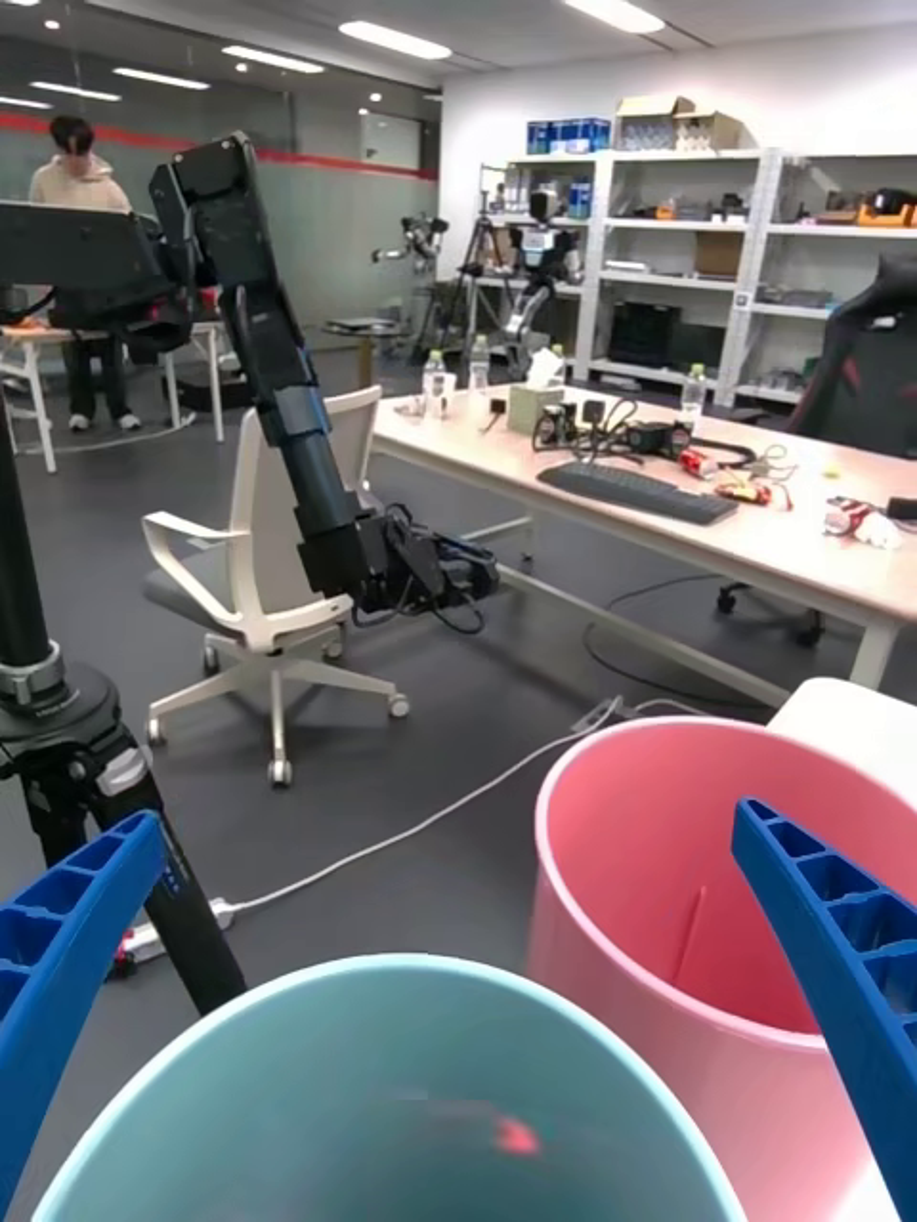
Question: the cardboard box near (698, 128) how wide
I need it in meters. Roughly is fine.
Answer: 0.31 m

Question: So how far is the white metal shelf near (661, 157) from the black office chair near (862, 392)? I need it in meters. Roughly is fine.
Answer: 4.54 m

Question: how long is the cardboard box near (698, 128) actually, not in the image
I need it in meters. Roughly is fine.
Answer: 0.54 m

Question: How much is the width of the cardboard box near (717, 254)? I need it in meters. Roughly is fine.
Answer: 0.36 m

